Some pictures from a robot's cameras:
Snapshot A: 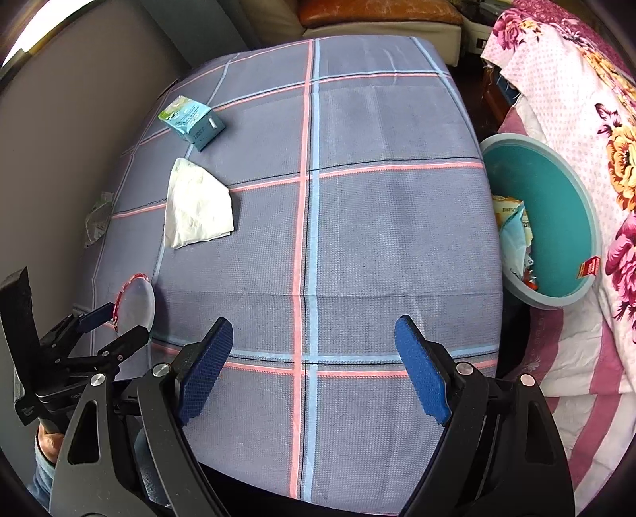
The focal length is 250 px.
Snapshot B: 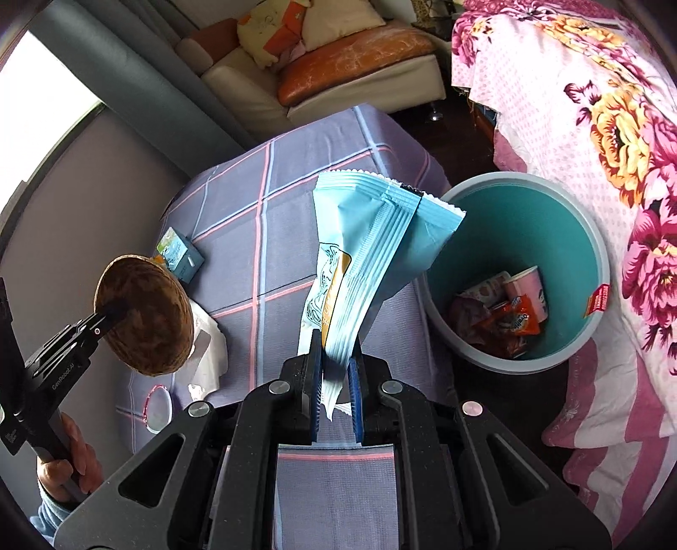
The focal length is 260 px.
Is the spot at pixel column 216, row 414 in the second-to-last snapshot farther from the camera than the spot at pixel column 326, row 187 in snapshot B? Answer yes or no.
yes
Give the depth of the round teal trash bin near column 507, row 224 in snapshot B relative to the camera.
12.4 in
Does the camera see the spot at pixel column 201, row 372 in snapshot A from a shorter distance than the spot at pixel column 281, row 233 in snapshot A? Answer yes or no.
yes
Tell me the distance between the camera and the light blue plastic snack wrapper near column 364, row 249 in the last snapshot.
3.7 in
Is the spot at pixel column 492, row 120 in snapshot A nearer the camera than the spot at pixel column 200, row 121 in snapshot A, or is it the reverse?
the spot at pixel column 200, row 121 in snapshot A
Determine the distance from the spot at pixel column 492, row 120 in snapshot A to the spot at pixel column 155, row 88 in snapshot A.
43.8 in
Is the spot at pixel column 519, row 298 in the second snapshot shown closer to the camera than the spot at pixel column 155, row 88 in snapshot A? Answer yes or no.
yes
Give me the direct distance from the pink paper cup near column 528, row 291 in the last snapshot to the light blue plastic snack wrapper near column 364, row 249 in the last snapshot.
14.5 in
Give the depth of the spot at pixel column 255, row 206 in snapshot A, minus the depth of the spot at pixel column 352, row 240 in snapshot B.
4.7 in
